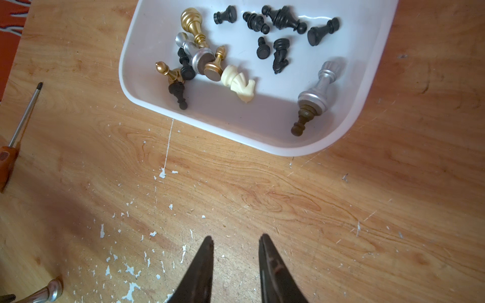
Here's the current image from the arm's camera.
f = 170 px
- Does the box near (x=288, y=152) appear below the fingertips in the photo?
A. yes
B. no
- B
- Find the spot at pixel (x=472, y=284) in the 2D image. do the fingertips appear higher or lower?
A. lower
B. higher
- B
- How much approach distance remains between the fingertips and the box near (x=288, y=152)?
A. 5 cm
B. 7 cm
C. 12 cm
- A
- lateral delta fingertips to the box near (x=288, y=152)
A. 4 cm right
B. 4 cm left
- A
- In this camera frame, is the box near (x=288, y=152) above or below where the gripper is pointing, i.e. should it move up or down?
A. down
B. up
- B
